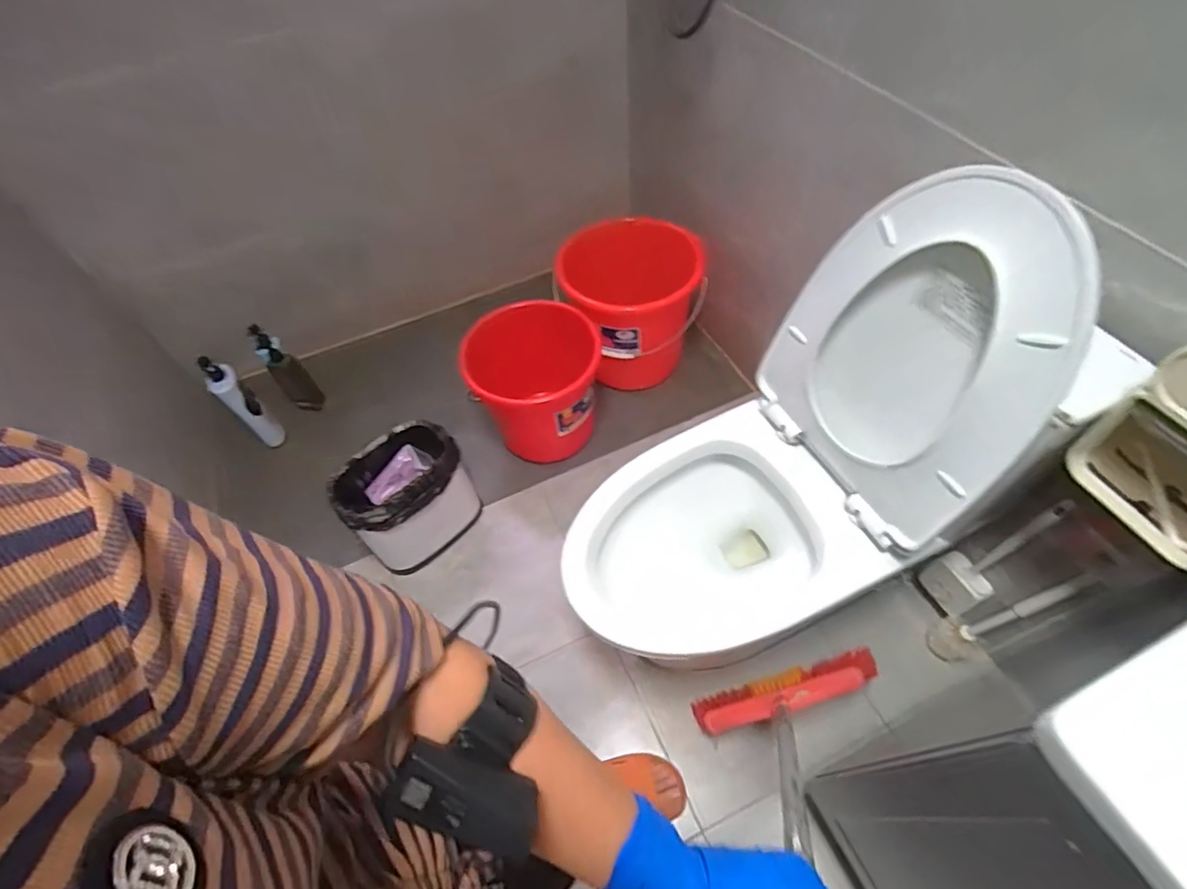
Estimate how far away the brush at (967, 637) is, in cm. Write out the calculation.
Opposite edges: (925, 638), (1098, 583)
Physical span parallel to the image plane ≈ 32.2 cm
Apparent span = √((1098 − 925)² + (638 − 583)²) = 182 px
Focal length ≈ 560 px
Distance from the camera = focal length × physical span / apparent span = 560 × 32.2 / 182 = 99.1 cm
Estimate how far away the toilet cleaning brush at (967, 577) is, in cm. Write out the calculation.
Opposite edges: (927, 596), (1075, 504)
Physical span parallel to the image plane ≈ 30.5 cm
Apparent span = √((1075 − 927)² + (596 − 504)²) = 174 px
Distance from the camera = focal length × physical span / apparent span = 560 × 30.5 / 174 = 98.2 cm
